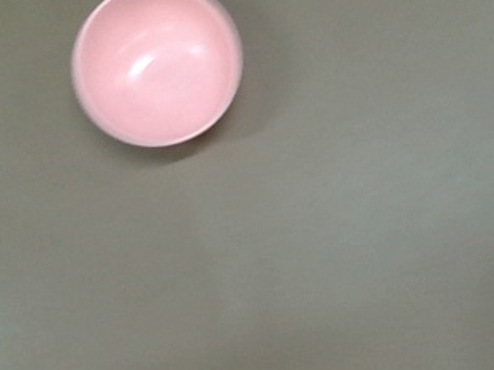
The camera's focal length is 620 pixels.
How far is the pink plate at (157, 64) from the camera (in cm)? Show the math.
Real size ≈ 14.1 cm
Edge pixels: (73, 63), (241, 63)
Size in the image = 241 − 73 = 168 px
Distance from the camera = focal length × real size ÷ size in the image = 620 × 14.1 ÷ 168 = 52.0 cm
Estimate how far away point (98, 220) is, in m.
0.563
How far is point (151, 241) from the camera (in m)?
0.562
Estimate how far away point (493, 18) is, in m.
0.548
